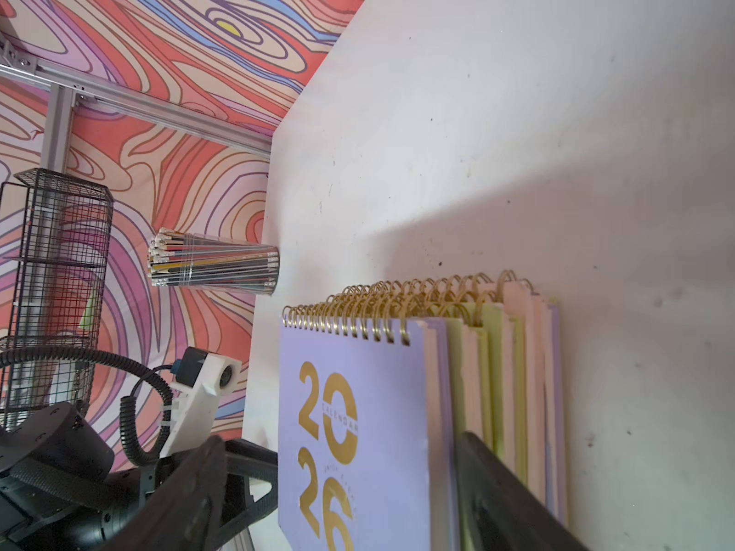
Which is nearer to the camera, would you say: the surface at 472,18 or the surface at 469,464? Answer: The surface at 469,464.
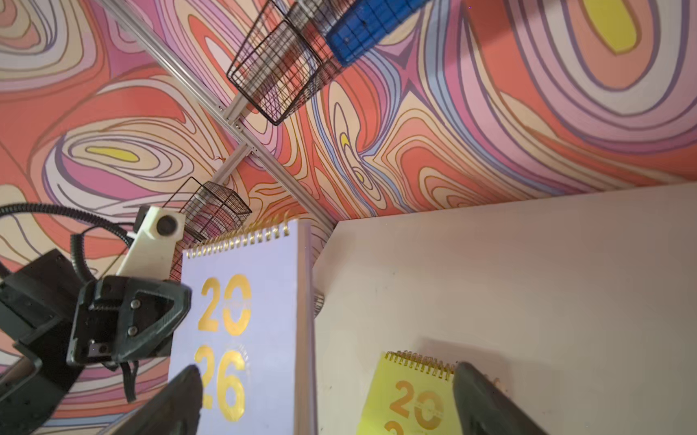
Which is nearer to the camera, would you say: the surface at 572,317 or the surface at 234,33? Answer: The surface at 572,317.
